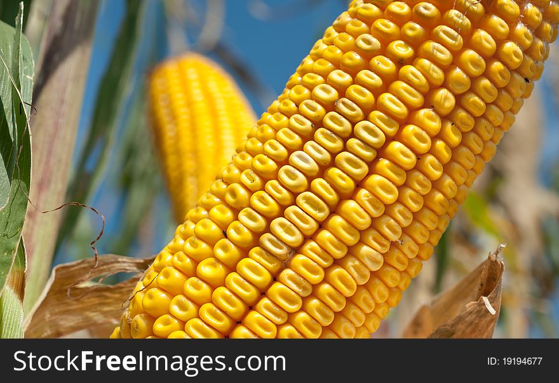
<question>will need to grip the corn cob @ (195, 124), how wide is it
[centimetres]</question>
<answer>4.4 cm</answer>
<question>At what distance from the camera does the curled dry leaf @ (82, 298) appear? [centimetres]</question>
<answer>24.8 cm</answer>
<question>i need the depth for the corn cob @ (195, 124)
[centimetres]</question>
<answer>36.9 cm</answer>
